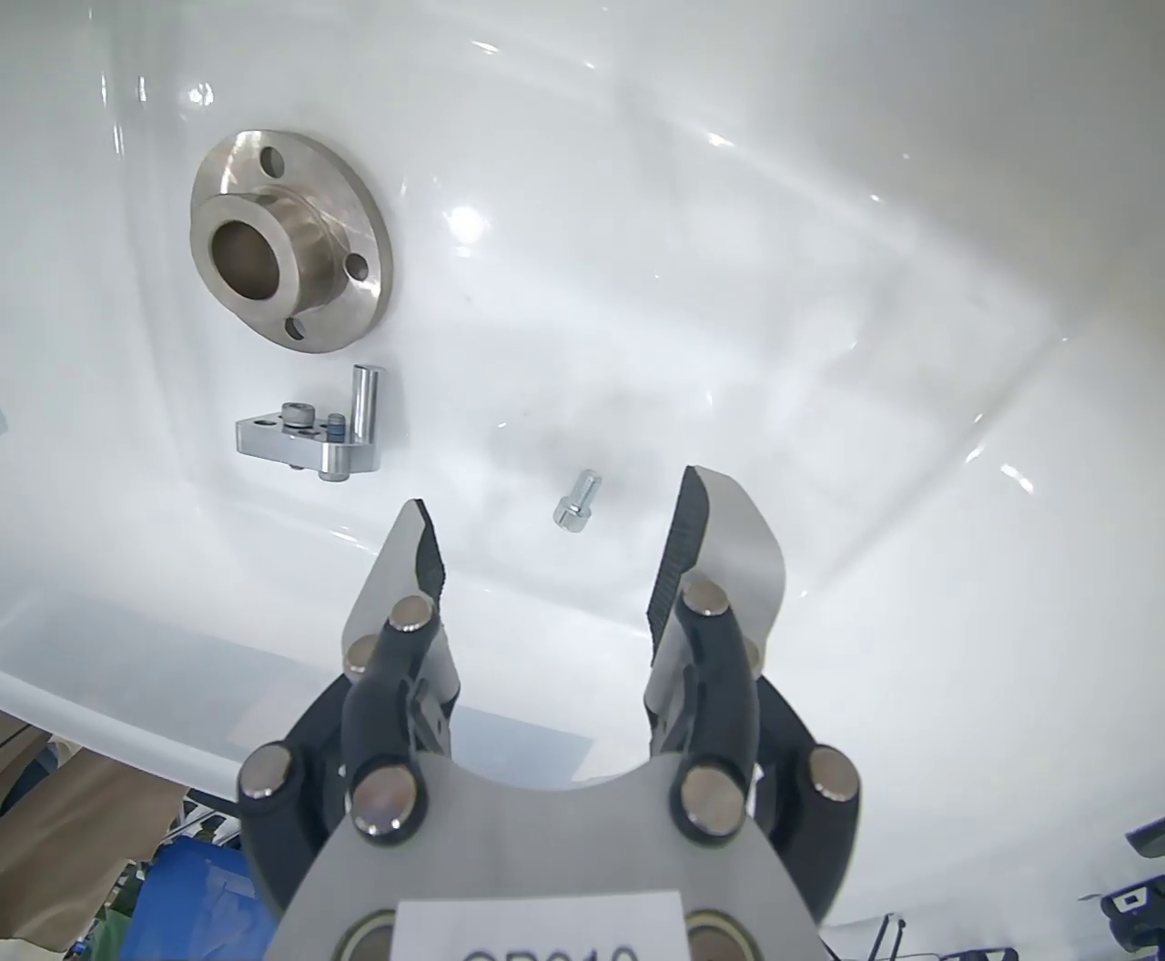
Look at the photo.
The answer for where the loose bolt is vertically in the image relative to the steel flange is down.
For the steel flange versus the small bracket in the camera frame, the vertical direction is up.
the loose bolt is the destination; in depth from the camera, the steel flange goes farther
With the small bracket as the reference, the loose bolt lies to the right in the picture.
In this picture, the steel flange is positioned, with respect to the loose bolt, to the left.
